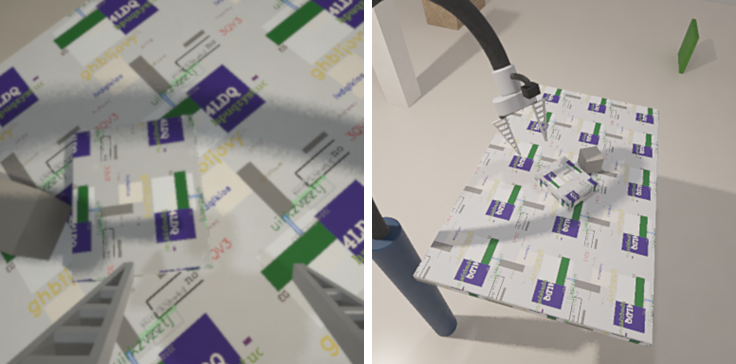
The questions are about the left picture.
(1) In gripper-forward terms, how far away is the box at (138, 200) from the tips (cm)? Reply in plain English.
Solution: The forward offset of the box at (138, 200) from the gripper's fingertips along the approach axis is 11.4 centimeters.
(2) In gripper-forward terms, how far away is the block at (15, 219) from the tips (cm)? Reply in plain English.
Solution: The forward offset of the block at (15, 219) from the gripper's fingertips along the approach axis is 9.6 centimeters.
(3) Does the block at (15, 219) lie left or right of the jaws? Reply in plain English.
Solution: Compared with the jaws, the block at (15, 219) is off to the left.
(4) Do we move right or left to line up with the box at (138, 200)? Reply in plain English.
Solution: For alignment with the box at (138, 200), the direction of travel is left.
